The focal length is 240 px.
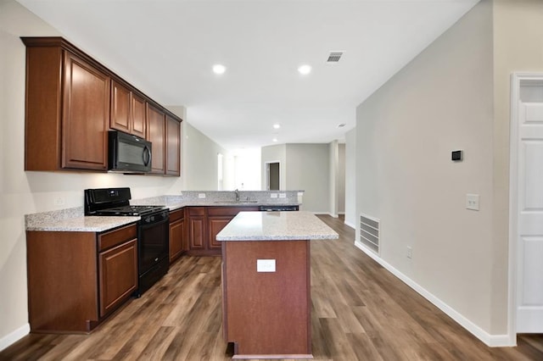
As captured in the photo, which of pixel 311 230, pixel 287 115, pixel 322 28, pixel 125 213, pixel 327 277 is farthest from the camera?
pixel 287 115

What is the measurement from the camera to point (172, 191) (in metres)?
4.45

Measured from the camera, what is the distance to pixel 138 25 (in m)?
2.12

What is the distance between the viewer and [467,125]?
2.04m

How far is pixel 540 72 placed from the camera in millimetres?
1826

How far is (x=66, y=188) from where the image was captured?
2344 millimetres

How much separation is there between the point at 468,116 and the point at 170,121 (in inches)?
155

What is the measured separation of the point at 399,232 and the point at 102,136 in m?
3.61

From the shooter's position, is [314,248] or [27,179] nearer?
[27,179]

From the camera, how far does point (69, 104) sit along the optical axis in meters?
2.03

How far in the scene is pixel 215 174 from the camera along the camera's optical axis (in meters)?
9.17

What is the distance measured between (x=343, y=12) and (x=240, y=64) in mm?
1289

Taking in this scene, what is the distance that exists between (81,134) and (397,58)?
11.1ft

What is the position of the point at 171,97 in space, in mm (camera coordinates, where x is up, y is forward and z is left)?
(1379, 3924, 1645)

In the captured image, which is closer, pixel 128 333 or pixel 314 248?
pixel 128 333

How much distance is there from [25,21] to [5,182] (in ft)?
4.38

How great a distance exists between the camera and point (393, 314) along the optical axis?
7.38 feet

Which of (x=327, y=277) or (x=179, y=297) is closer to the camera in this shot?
(x=179, y=297)

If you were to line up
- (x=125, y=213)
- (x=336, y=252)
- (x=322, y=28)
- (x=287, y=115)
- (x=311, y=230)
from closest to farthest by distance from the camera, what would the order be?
1. (x=311, y=230)
2. (x=322, y=28)
3. (x=125, y=213)
4. (x=336, y=252)
5. (x=287, y=115)

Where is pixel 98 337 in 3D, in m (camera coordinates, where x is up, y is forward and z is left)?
(-1.29, 1.95, 1.42)

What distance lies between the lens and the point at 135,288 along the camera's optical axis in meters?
2.56

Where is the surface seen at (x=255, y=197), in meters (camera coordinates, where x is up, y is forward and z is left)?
(-0.31, 4.52, 0.30)

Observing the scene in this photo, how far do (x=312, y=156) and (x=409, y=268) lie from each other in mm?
6185
